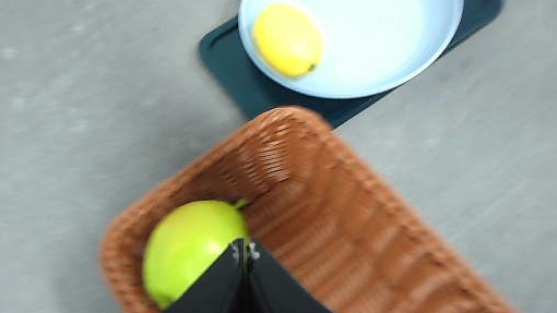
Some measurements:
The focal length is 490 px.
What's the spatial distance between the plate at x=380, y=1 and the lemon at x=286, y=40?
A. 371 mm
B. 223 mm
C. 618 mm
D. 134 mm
D.
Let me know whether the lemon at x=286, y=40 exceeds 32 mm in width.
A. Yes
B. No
A.
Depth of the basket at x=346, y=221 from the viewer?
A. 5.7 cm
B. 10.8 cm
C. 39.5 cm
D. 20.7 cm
C.
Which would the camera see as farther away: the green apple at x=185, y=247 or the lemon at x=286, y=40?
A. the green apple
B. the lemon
B.
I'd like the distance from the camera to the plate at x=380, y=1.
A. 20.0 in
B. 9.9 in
A.
